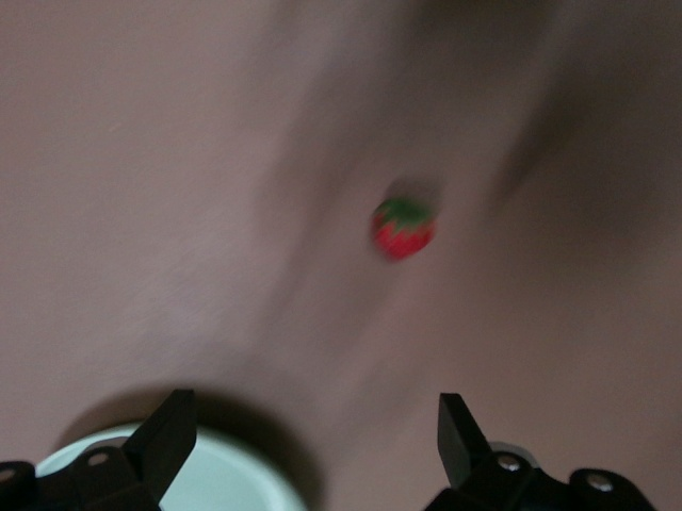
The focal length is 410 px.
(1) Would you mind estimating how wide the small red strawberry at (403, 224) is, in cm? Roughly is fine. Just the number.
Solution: 3
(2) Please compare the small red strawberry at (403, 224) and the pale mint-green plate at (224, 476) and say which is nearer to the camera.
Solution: small red strawberry
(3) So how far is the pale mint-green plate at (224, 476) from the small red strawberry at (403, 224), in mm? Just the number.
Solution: 213
